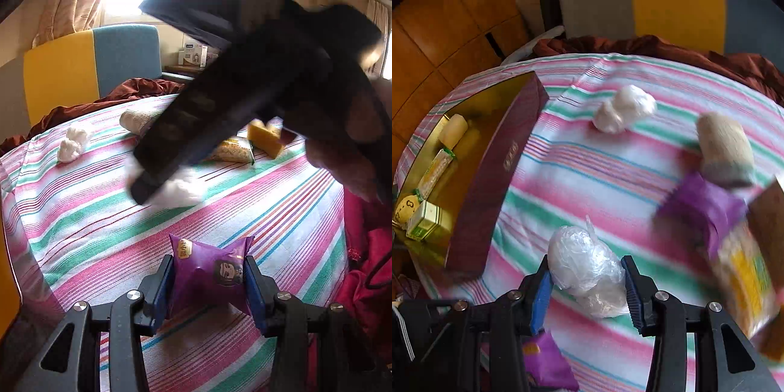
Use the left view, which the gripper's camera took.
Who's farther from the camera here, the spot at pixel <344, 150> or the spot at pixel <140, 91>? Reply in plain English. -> I'd go with the spot at pixel <140, 91>.
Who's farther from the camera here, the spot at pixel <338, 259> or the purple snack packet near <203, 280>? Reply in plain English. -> I'd go with the spot at pixel <338, 259>.
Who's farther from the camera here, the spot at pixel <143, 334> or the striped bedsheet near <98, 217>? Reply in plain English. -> I'd go with the striped bedsheet near <98, 217>.
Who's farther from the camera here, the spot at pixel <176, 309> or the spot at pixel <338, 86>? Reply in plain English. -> I'd go with the spot at pixel <176, 309>.
